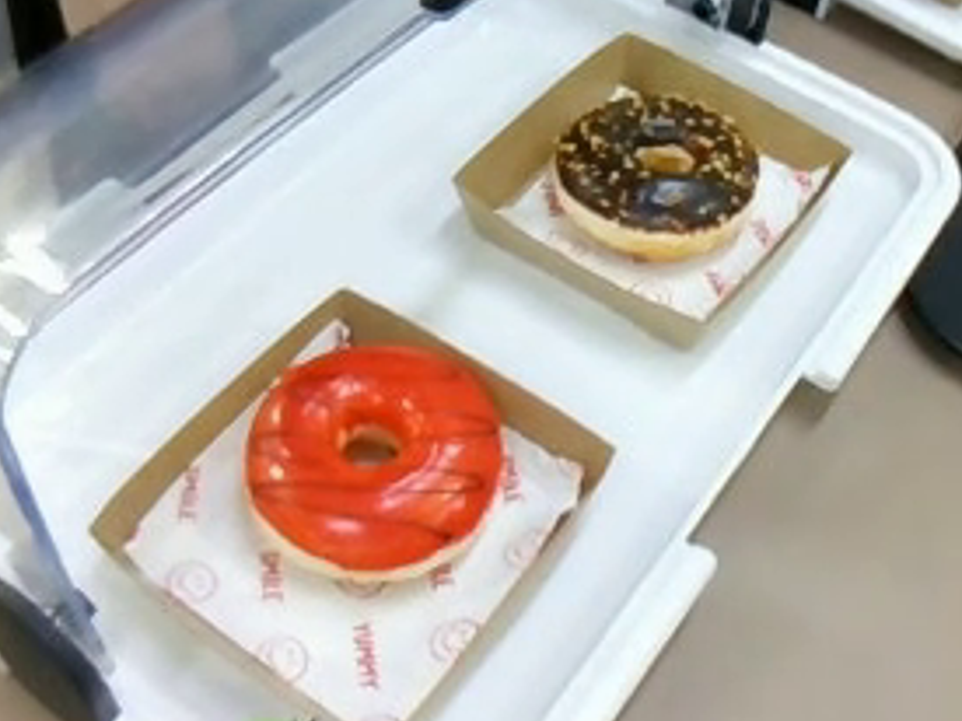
Operator: What would you say the width of the red donut located at <376, 439> is?
Robot: 0.093 meters
Operator: In the real world, how wide is the crumb-topped chocolate donut located at <655, 173>?
Robot: 0.092 meters
Operator: Which one is more in the foreground, the crumb-topped chocolate donut located at <655, 173> or the lid located at <64, 173>?
Robot: The lid
Operator: Estimate the distance that separates the crumb-topped chocolate donut located at <655, 173> and the lid located at <64, 173>.
Robot: 0.291 meters
